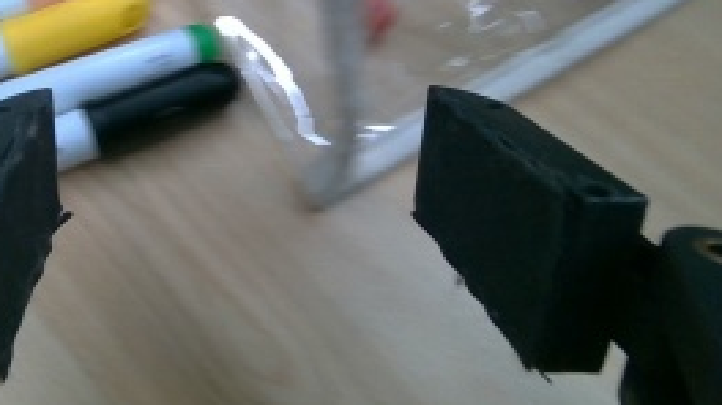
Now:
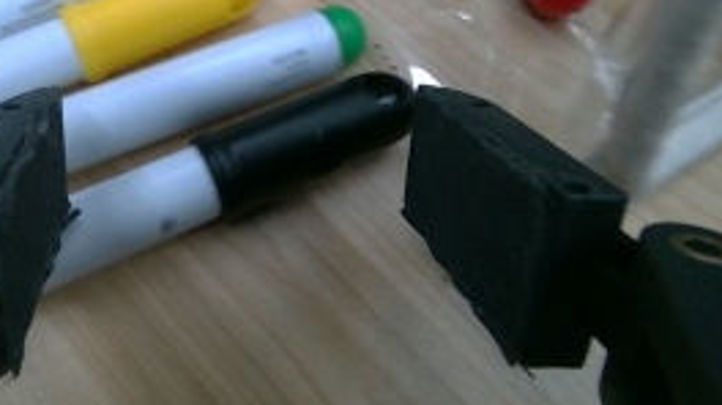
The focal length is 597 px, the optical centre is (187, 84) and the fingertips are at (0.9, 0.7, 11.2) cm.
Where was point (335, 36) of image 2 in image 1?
[193, 45]
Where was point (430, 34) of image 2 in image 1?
[275, 44]
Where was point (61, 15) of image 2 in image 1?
out of view
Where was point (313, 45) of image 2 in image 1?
[176, 51]
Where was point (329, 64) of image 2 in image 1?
[187, 64]
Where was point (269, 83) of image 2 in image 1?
[143, 76]
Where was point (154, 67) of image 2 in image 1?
[63, 64]
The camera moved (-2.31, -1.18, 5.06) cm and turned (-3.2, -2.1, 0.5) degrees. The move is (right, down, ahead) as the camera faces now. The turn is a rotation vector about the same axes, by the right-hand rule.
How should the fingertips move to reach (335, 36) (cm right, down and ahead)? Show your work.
Same point in image 1: (193, 45)
Lens distortion: small
Without the rotation = (193, 45) rotated by (3.2, 2.1, -0.5) degrees = (215, 11)
Parallax in x = 215 - 335 = -120 px
Pixels from centre = 215 - 187 = 28 px
Depth = (focal length · move right - pixels from centre · move ahead) / parallax = (597 · (-2.31) - 28 · 5.06) / (-120) = (-1379.07 - 141.68) / (-120) = -1520.75 / (-120) = 12.7 cm
Right of the camera = (x - centre x) · depth / focal length = (335 - 187) · 12.7 / 597 = 3.1 cm
Down from the camera = (y - centre y) · depth / focal length = (36 - 84) · 12.7 / 597 = -1.0 cm
From the fingertips = (right, down, depth) - fingertips = (3.1, -1.0, 12.7) - (0.9, 0.7, 11.2) = (2.2, -1.7, 1.5) cm
Is that point where the fingertips would close? no
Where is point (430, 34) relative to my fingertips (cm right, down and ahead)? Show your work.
Same point in image 1: (275, 44)
Lens distortion: small
Without the rotation = (275, 44) rotated by (3.2, 2.1, -0.5) degrees = (298, 9)
Parallax in x = 298 - 430 = -132 px
Pixels from centre = 298 - 187 = 111 px
Depth = (focal length · move right - pixels from centre · move ahead) / parallax = (597 · (-2.31) - 111 · 5.06) / (-132) = (-1379.07 - 561.66) / (-132) = -1940.73 / (-132) = 14.7 cm
Right of the camera = (x - centre x) · depth / focal length = (430 - 187) · 14.7 / 597 = 6.0 cm
Down from the camera = (y - centre y) · depth / focal length = (34 - 84) · 14.7 / 597 = -1.2 cm
From the fingertips = (right, down, depth) - fingertips = (6.0, -1.2, 14.7) - (0.9, 0.7, 11.2) = (5.1, -1.9, 3.5) cm
Is that point where the fingertips would close? no
